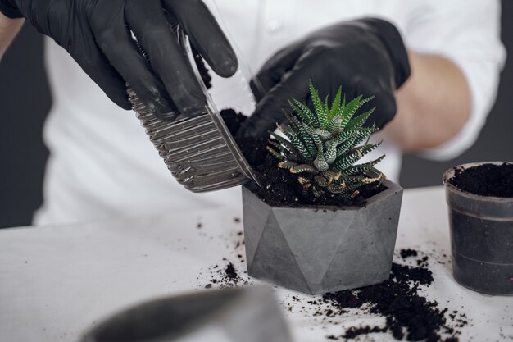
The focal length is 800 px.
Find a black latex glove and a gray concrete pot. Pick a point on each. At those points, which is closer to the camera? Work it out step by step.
Black latex glove: at (333, 69), depth ≈ 62.4 cm
Gray concrete pot: at (321, 243), depth ≈ 52.8 cm
Depths: 52.8 < 62.4
Closer: gray concrete pot
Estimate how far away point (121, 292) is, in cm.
55.0
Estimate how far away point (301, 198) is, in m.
0.539
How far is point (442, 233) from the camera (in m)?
0.640
